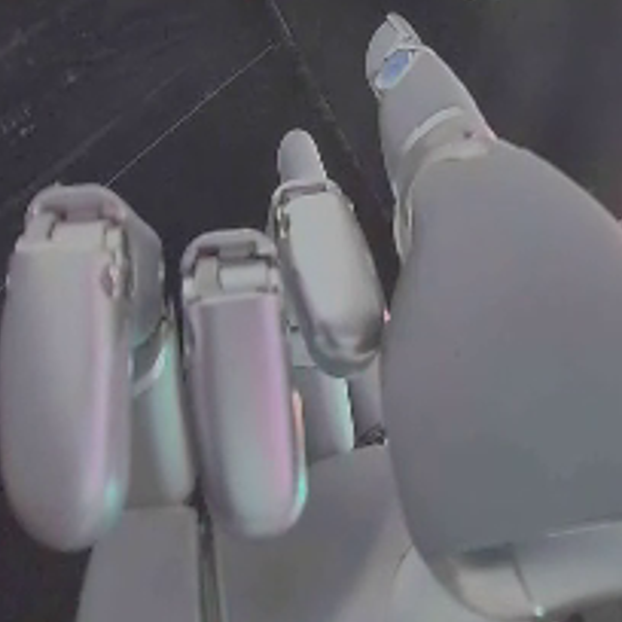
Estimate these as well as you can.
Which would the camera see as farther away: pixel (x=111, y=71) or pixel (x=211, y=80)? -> Pixel (x=211, y=80)
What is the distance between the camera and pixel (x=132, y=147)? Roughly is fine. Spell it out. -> Seventy-seven centimetres
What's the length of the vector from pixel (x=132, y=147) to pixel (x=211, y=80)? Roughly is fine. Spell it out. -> Twenty centimetres
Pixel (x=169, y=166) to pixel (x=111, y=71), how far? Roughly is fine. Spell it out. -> Nineteen centimetres
